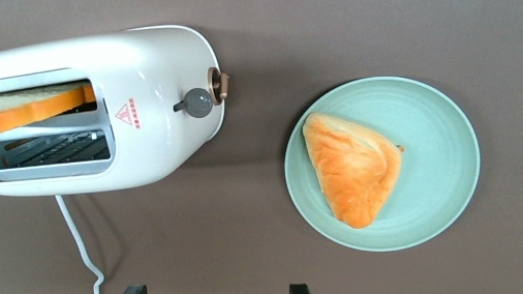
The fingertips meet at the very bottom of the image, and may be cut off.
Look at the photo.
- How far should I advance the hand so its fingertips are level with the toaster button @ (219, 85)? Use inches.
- 10.7 in
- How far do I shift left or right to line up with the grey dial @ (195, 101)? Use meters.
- left 0.032 m
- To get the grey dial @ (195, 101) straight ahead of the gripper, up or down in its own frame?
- up
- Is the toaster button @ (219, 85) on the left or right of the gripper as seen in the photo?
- left
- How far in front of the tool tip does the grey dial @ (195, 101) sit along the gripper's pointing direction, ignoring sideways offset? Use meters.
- 0.175 m
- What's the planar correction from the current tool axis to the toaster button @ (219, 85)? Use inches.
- left 0.8 in; up 3.6 in
